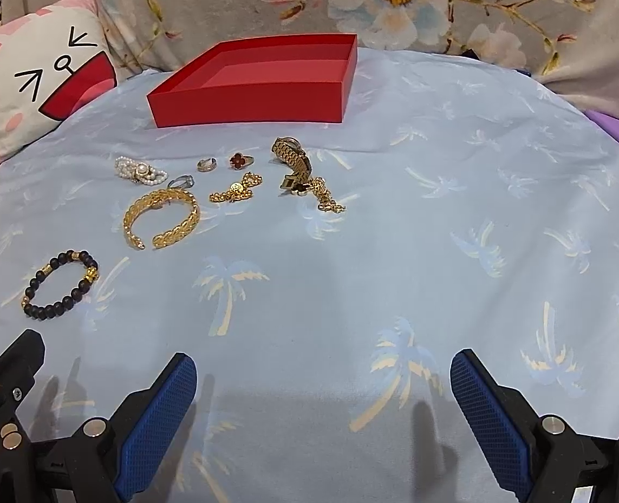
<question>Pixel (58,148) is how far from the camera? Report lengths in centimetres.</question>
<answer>39.5 centimetres, roughly.</answer>
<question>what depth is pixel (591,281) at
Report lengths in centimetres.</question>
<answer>Somewhere near 16.5 centimetres.</answer>
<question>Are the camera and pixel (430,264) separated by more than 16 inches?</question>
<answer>No.</answer>
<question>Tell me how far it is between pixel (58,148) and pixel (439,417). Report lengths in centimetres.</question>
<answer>I'd say 57.2 centimetres.</answer>
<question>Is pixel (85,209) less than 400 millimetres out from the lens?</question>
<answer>Yes.</answer>
